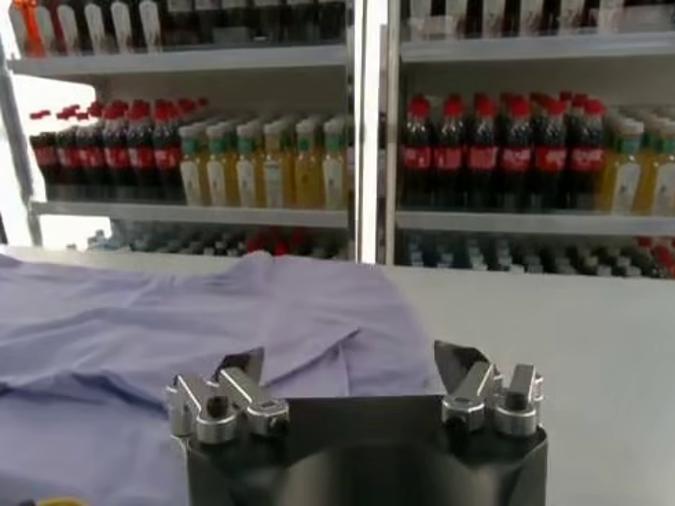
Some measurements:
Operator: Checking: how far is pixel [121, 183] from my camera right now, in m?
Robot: Maybe 1.194 meters.
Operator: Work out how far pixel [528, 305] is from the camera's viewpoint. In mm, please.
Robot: Depth: 433 millimeters.
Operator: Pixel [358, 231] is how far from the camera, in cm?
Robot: Maybe 95.7 centimeters.
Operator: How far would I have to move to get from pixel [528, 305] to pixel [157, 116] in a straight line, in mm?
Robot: About 1022 millimeters apart.
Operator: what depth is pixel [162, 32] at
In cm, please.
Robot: 108.7 centimeters.
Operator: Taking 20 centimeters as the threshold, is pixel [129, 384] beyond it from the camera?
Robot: yes
